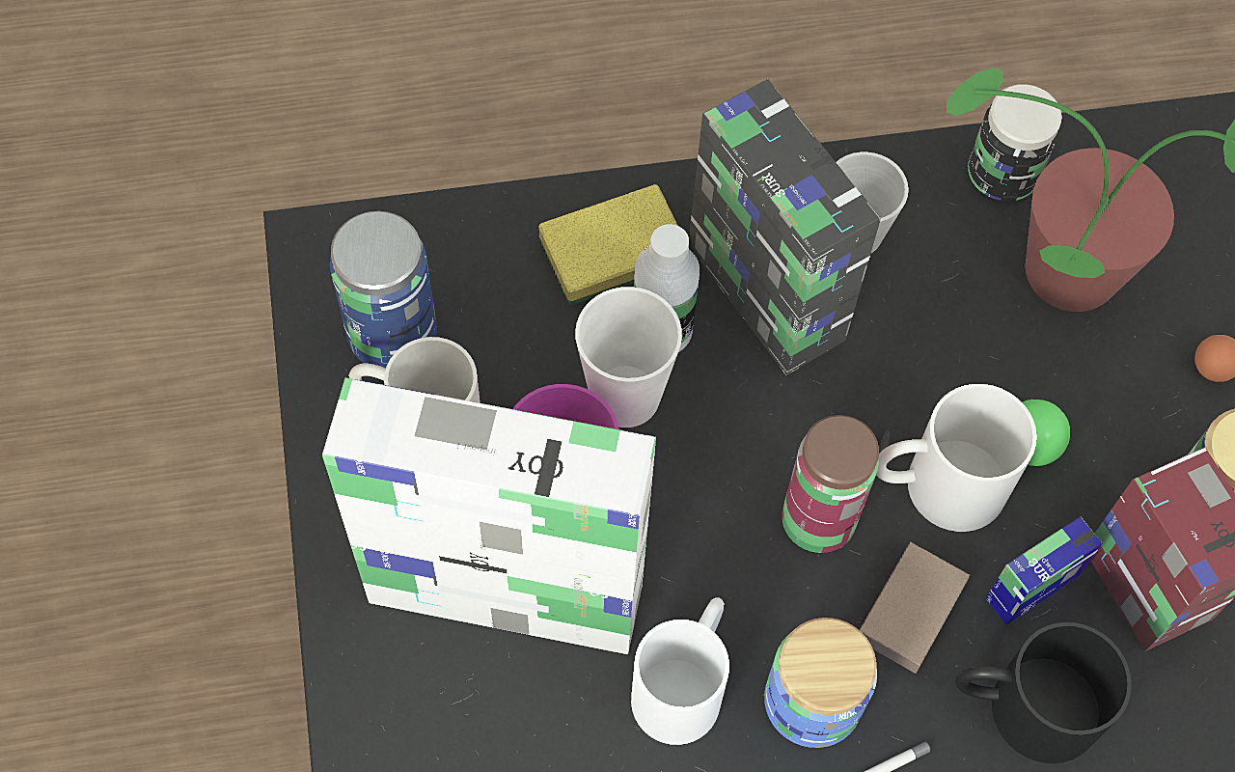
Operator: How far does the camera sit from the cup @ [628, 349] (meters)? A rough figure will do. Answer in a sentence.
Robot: Its depth is about 1.5 metres.
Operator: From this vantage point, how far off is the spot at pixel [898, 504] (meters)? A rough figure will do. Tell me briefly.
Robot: Maybe 1.5 metres.
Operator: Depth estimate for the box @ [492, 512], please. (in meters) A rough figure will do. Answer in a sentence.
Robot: It's 1.2 metres away.
